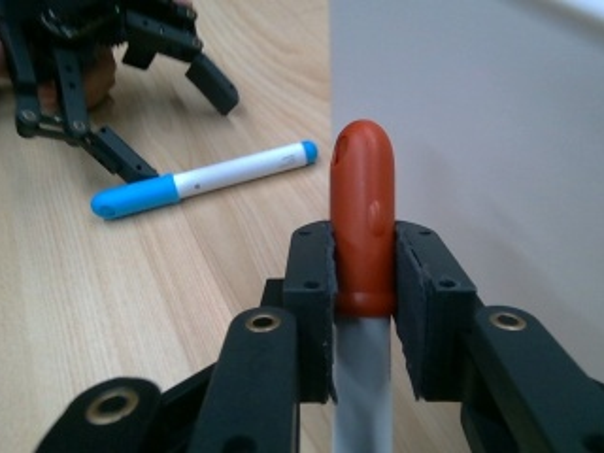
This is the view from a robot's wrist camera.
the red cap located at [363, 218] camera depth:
0.10 metres
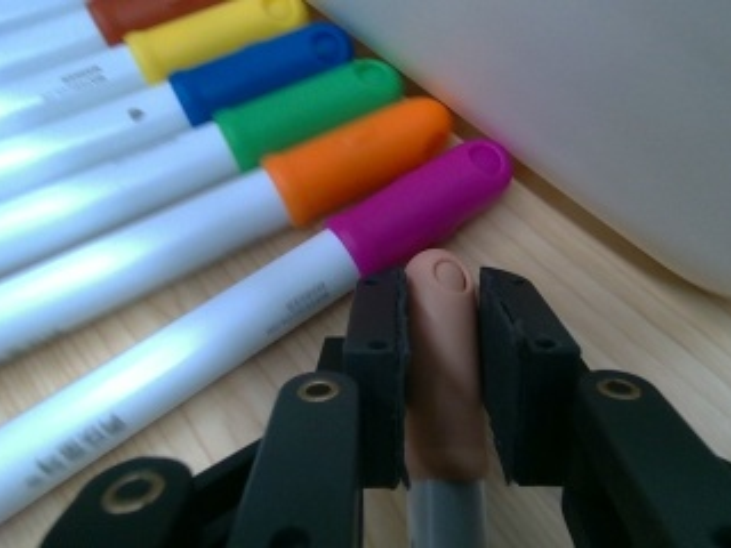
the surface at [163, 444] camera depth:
0.11 metres
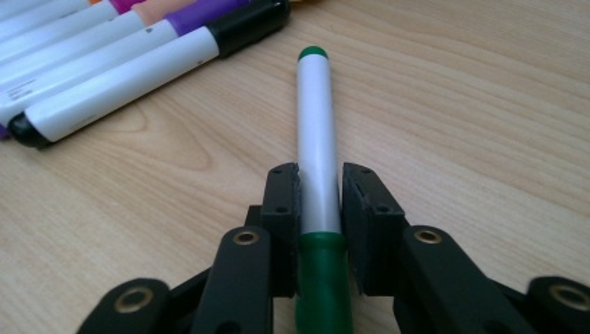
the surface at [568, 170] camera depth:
0.12 metres
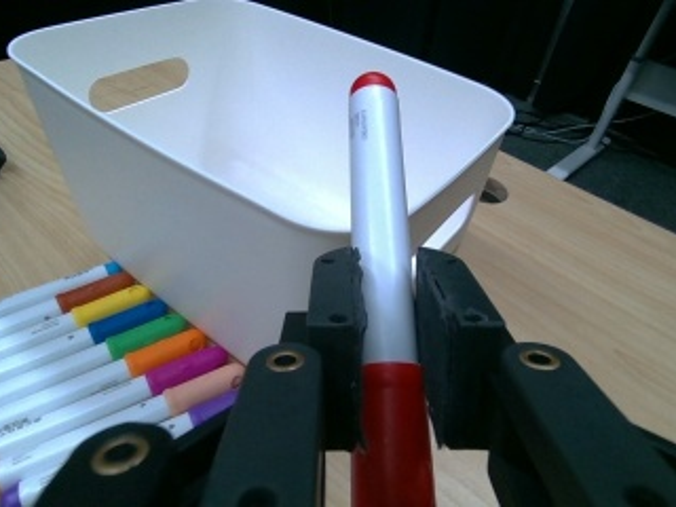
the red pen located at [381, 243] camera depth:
0.10 metres
